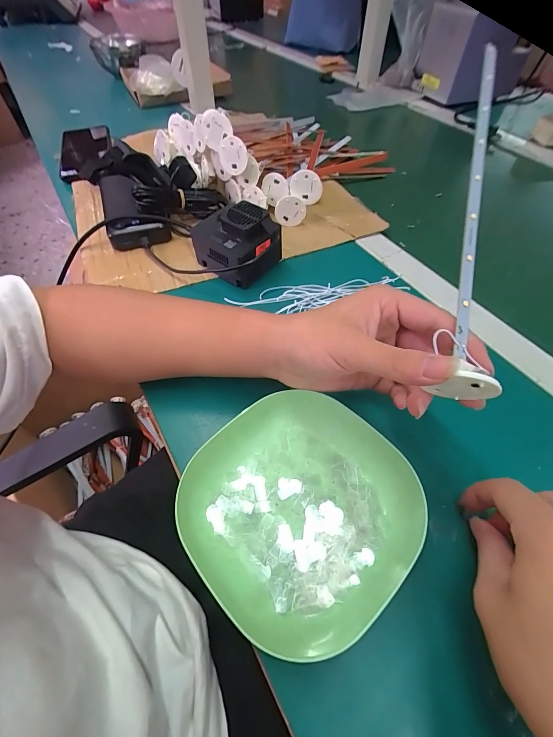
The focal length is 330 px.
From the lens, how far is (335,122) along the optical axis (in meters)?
0.803

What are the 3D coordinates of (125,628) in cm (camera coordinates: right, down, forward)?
(-13.9, 24.0, 29.9)

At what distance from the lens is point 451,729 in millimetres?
170

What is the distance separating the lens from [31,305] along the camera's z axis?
25.3cm

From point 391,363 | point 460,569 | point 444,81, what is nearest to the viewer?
point 391,363

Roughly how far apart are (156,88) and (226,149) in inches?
19.28

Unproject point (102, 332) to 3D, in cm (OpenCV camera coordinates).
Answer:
(-13.5, -2.8, 25.2)

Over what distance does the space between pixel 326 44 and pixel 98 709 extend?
1546 mm

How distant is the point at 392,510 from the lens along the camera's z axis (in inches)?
8.85

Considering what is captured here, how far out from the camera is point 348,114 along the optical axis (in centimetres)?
76.1

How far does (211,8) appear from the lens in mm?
1409

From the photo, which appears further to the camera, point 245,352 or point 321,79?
point 321,79

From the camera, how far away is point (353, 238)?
0.420 m

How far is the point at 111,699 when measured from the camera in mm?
254

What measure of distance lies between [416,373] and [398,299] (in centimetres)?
6.1

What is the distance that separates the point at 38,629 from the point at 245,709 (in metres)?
0.225

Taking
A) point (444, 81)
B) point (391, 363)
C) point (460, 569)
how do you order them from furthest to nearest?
point (444, 81), point (460, 569), point (391, 363)

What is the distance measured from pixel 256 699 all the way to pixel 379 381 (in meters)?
0.351

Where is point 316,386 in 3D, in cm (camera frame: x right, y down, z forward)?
(3.0, 1.4, 24.7)

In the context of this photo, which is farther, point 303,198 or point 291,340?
point 303,198

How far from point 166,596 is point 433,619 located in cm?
27.9

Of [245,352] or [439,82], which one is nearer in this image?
[245,352]

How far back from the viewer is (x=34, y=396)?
28.1cm
